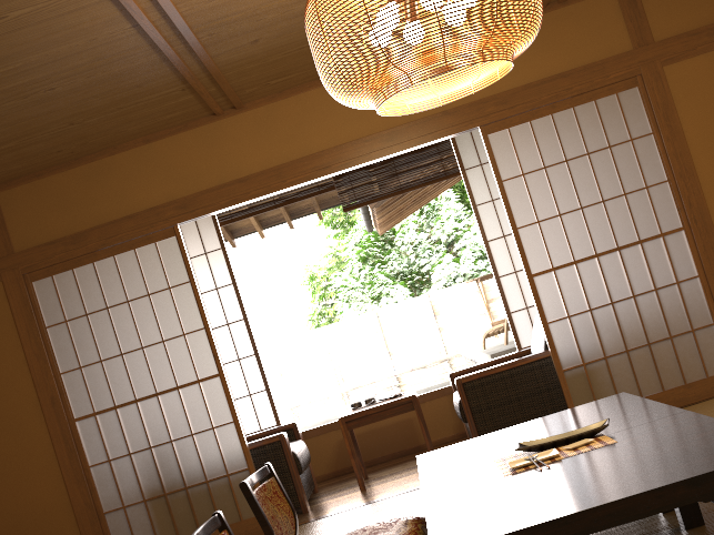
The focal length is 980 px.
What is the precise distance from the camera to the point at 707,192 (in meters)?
5.81

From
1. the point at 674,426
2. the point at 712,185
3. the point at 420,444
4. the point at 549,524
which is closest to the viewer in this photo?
the point at 549,524

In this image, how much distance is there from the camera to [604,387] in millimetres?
8484

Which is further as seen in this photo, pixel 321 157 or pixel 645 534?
pixel 321 157

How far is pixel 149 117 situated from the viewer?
5602 millimetres

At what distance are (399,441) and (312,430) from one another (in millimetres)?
669

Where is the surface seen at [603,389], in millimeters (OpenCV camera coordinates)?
(2187, 1080, 8704)

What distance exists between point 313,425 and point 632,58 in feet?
13.0

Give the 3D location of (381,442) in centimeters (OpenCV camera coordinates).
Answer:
(19, 134, 746)

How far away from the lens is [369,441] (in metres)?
7.47

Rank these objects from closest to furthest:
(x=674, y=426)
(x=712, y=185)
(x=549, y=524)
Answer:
(x=549, y=524)
(x=674, y=426)
(x=712, y=185)

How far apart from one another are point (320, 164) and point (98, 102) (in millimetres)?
1399

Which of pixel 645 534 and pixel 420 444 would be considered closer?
pixel 645 534

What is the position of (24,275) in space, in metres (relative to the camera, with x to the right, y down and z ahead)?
(-2.02, 0.05, 5.97)

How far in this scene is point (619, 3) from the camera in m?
5.90

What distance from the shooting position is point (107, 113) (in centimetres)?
529

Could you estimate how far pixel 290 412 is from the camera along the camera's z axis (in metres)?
11.8

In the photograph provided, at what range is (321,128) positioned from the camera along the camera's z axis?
19.5 feet

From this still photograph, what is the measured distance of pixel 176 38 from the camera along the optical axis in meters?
4.52

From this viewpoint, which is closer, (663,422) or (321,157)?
(663,422)

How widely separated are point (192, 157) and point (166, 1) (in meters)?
1.99

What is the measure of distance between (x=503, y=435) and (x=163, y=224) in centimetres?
263

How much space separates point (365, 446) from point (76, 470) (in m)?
2.39
